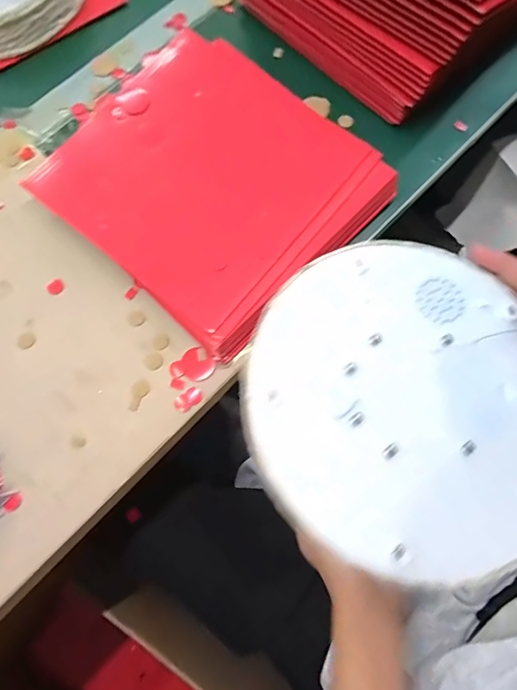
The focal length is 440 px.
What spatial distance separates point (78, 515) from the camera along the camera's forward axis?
331 millimetres

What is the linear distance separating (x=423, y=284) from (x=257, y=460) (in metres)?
0.169

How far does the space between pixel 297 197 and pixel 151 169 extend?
5.22 inches

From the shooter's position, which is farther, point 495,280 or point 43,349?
point 43,349

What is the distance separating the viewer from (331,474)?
0.254 metres

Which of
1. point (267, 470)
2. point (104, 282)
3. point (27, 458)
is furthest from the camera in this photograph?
point (104, 282)

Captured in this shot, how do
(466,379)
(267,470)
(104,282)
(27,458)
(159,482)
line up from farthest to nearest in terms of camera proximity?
1. (159,482)
2. (104,282)
3. (27,458)
4. (466,379)
5. (267,470)

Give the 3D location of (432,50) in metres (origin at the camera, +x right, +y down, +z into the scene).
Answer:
(0.148, -0.250, 0.373)

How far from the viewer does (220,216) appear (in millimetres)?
381

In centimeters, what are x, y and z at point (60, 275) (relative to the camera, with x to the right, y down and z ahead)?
(-17.5, -6.1, 38.9)

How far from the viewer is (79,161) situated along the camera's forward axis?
0.393 meters

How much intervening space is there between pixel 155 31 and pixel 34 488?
467 millimetres

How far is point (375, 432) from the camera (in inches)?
10.39

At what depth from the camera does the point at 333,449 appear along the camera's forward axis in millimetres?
259

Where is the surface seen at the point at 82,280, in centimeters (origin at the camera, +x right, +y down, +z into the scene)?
(-15.5, -5.7, 38.8)

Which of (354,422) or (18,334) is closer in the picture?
(354,422)

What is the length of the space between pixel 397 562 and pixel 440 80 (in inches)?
17.84

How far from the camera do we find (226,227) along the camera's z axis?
1.241 ft

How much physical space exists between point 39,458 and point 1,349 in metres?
0.099

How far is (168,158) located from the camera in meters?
0.396

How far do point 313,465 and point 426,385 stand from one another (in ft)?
0.297

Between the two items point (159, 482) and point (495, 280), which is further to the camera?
point (159, 482)

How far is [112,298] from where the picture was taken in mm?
384
